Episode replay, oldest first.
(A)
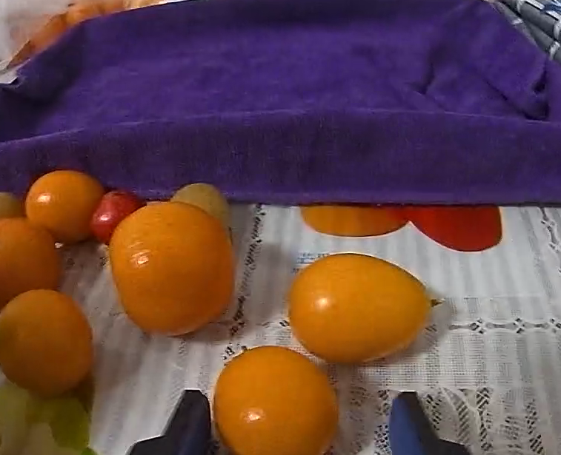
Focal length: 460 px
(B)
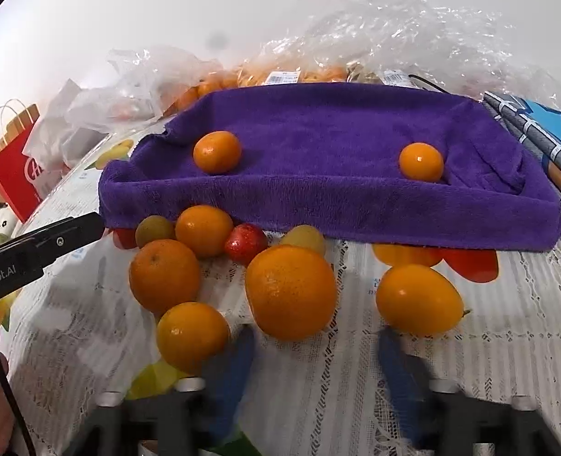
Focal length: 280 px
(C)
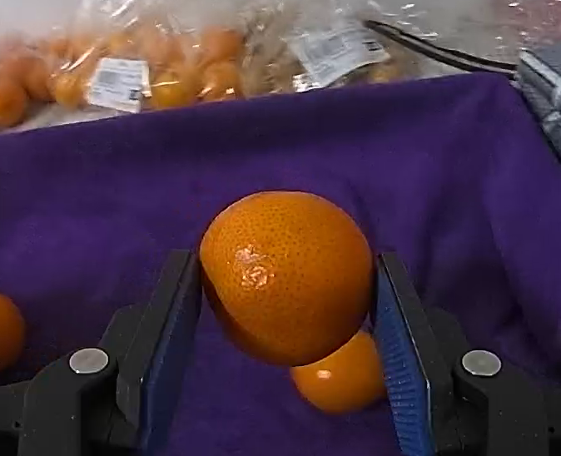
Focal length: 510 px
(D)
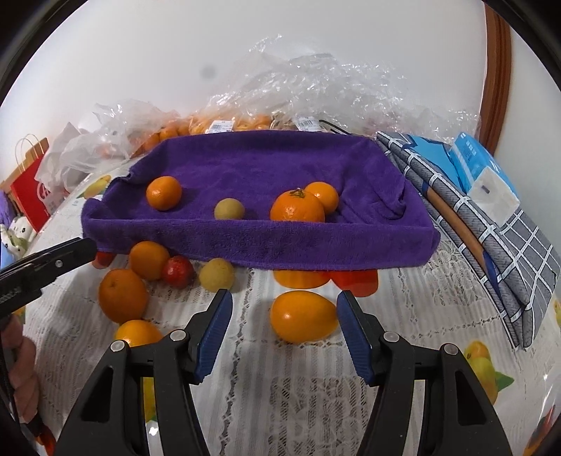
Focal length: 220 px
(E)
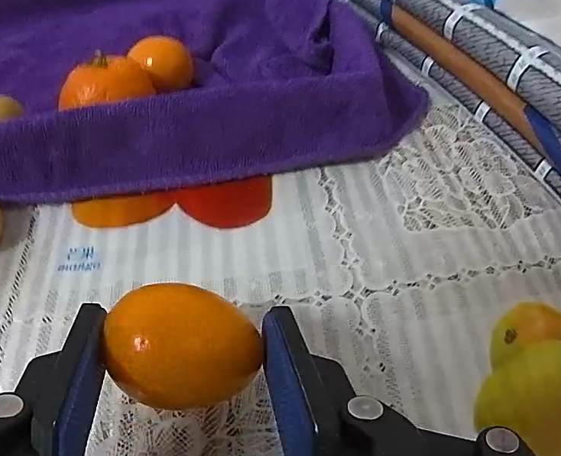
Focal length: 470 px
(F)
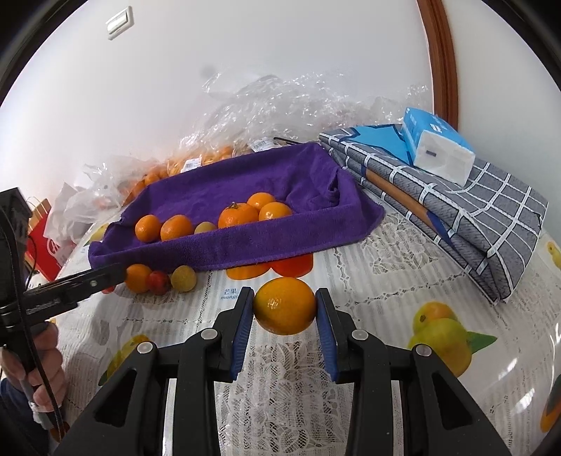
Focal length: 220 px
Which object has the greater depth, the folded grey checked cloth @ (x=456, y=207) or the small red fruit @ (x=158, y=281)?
The small red fruit.
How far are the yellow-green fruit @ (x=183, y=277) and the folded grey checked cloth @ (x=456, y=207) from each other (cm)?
24.9 cm.
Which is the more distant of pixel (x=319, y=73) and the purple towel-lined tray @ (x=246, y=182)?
Pixel (x=319, y=73).
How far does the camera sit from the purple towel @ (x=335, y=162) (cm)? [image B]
22.2 cm.
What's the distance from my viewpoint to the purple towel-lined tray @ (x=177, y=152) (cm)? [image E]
17.7 cm.
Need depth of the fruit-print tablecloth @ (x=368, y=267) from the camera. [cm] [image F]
17.3 cm.
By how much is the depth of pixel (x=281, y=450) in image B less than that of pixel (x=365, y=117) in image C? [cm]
17.6 cm.
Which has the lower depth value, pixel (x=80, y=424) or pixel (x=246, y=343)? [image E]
Pixel (x=80, y=424).
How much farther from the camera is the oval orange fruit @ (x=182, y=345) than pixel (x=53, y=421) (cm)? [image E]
3.2 cm.
